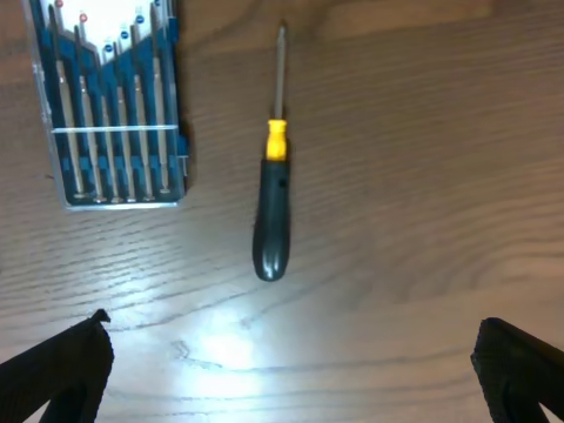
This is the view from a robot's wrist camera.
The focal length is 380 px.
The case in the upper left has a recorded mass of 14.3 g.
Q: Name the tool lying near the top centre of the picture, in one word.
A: Screwdriver
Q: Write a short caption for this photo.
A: Workshop tools on a wooden tabletop
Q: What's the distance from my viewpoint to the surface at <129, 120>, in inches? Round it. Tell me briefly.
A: Approximately 8 inches.
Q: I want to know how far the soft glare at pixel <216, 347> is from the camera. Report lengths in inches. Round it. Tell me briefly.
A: Estimated at 11 inches.
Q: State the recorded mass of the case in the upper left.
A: 14.3 g
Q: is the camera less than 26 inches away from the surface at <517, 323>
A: Yes.
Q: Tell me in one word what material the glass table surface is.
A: Wood
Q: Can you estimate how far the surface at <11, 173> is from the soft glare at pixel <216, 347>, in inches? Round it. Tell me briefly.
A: Close to 7 inches.
